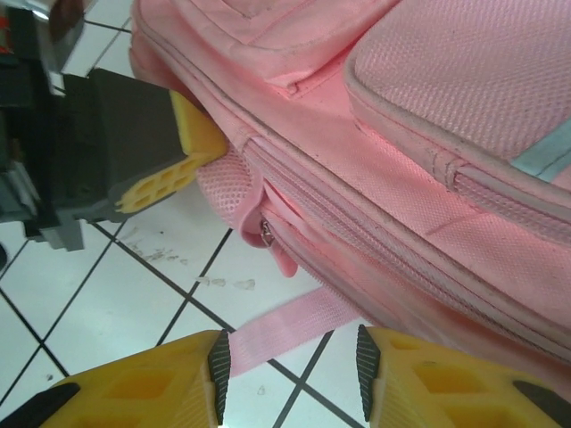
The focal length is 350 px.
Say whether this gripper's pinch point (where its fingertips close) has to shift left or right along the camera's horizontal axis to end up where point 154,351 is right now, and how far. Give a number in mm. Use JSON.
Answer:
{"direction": "left", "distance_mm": 31}

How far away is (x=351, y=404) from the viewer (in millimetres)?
188

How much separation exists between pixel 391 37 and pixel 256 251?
15.5 cm

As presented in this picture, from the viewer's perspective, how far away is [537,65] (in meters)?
0.106

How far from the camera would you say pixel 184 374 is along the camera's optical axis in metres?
0.067

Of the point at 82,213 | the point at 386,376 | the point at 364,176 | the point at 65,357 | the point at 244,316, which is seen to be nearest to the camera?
the point at 386,376

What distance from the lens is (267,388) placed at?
0.207 m

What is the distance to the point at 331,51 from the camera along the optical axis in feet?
0.509

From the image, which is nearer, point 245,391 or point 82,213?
point 82,213

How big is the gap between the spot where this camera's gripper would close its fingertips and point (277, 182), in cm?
7.1

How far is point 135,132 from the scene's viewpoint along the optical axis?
6.10 inches

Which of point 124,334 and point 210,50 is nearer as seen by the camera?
point 210,50

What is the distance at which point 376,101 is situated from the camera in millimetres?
120

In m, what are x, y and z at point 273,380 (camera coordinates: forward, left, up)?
(0.208, 0.007, -0.096)

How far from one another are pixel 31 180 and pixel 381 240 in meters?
0.132

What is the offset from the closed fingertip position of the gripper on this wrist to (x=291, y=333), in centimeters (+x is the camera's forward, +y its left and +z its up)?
(12.1, -0.2, -3.6)

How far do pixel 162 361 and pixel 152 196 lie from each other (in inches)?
4.92

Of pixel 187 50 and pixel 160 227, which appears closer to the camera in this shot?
pixel 187 50

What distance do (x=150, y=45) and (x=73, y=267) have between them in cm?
20.3

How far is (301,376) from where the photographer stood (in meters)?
0.203

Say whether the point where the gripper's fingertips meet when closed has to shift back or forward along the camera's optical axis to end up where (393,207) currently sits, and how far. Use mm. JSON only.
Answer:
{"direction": "forward", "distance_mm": 22}

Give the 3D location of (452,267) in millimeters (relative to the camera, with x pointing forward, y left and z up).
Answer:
(105, -50, -15)

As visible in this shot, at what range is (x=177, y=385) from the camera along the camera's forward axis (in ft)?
0.207

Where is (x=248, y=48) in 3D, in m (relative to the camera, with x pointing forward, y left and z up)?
(0.162, 0.017, 0.078)

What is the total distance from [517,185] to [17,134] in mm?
164

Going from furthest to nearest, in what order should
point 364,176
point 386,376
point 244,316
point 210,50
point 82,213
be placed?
point 244,316, point 210,50, point 82,213, point 364,176, point 386,376

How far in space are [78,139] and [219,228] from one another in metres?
0.127
